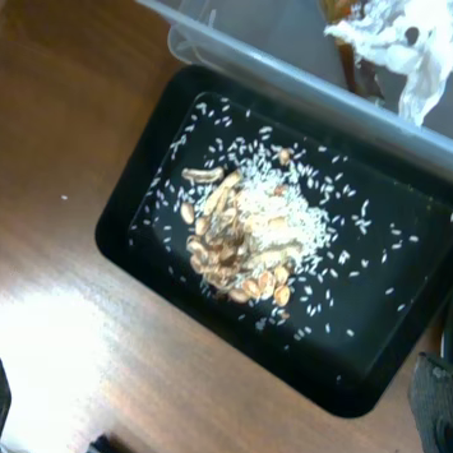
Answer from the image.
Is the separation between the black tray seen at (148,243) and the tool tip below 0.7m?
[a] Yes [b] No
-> a
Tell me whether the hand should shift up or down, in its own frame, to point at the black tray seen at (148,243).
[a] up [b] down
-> b
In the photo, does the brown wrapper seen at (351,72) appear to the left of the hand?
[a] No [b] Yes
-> a
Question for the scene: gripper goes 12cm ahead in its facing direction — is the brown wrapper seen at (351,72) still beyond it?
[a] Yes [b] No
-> a
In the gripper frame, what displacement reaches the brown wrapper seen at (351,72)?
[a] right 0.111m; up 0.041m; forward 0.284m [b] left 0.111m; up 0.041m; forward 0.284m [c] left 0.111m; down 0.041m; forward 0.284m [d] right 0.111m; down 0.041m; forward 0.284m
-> a
